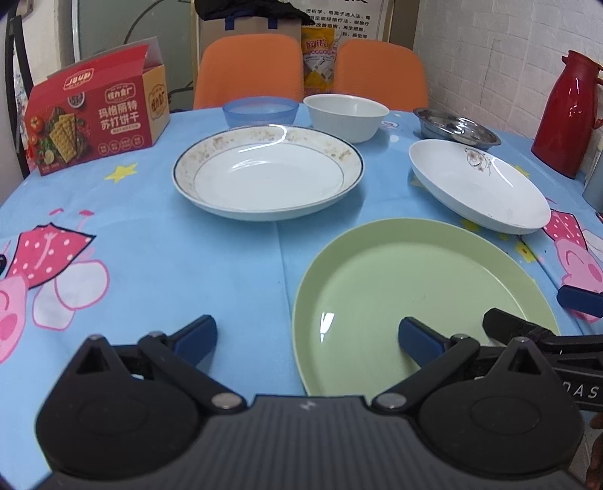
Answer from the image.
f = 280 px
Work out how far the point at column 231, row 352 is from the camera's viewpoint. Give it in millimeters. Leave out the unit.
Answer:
135
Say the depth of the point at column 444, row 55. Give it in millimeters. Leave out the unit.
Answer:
870
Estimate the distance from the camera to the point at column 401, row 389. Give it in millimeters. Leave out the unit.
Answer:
65
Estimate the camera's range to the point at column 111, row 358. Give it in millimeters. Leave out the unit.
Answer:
67
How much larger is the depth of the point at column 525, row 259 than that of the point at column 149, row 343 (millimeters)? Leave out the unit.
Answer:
123
